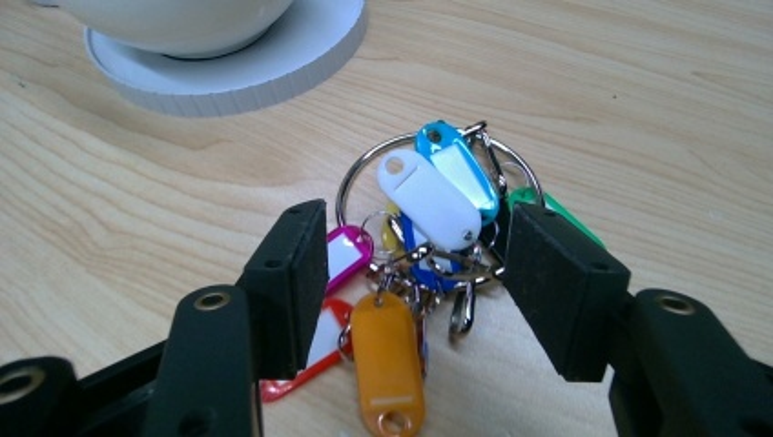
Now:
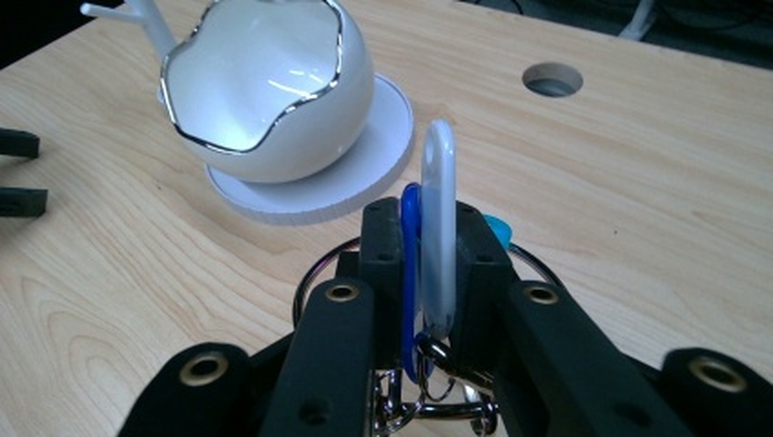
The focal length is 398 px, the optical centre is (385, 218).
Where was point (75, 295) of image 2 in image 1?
out of view
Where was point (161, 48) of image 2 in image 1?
out of view
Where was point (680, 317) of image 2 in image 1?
[701, 176]
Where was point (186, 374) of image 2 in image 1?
on the gripper
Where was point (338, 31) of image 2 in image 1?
out of view
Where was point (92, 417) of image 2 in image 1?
out of view
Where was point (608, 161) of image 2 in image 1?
[593, 28]
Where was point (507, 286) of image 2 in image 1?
on the gripper
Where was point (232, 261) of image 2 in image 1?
[136, 162]
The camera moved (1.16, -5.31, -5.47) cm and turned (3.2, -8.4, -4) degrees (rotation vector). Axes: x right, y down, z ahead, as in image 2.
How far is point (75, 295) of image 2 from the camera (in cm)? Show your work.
Same point in image 1: out of view, so can't triangulate
Depth ≈ 26.6 cm
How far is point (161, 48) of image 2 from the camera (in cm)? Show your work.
Same point in image 1: out of view, so can't triangulate
Depth ≈ 32.9 cm
